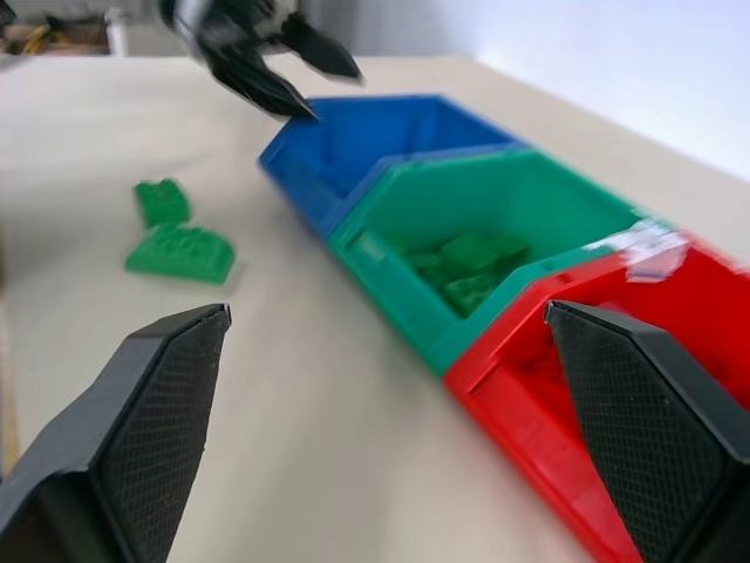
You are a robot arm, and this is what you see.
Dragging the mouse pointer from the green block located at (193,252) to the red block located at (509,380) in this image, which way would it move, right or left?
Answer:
right
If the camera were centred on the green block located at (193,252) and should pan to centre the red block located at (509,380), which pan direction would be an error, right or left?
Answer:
left
